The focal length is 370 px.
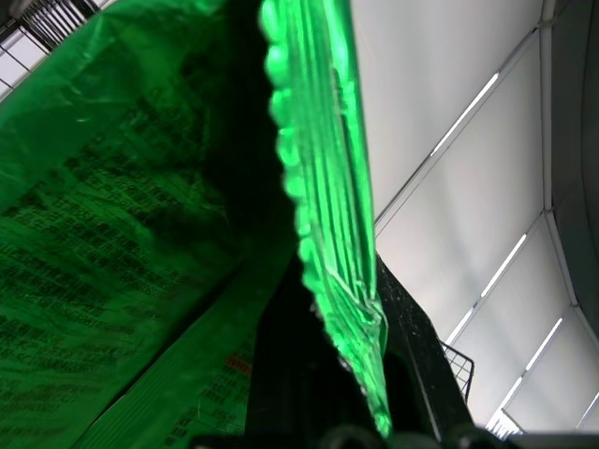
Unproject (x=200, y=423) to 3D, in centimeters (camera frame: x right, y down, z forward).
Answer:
(-2.8, 5.6, 10.3)

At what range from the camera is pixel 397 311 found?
2.75 inches

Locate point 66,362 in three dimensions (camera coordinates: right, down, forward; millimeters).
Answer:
(-60, 35, 94)

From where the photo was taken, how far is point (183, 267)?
9.5 centimetres

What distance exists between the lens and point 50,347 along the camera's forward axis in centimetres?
8.9

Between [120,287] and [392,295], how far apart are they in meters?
0.064

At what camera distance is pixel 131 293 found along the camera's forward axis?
0.302 feet

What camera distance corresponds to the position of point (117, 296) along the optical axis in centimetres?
9.0

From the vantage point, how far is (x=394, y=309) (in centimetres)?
7.0

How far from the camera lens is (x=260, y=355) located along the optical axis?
6.5cm

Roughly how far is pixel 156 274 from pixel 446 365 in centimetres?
6.9

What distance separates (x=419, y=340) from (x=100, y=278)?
7.0 centimetres

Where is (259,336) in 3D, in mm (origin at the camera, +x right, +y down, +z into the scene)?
(-7, 20, 68)

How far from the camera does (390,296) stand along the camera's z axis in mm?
72

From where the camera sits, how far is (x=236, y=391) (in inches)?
4.11

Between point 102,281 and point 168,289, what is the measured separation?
0.017 metres

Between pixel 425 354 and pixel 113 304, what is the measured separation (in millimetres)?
73
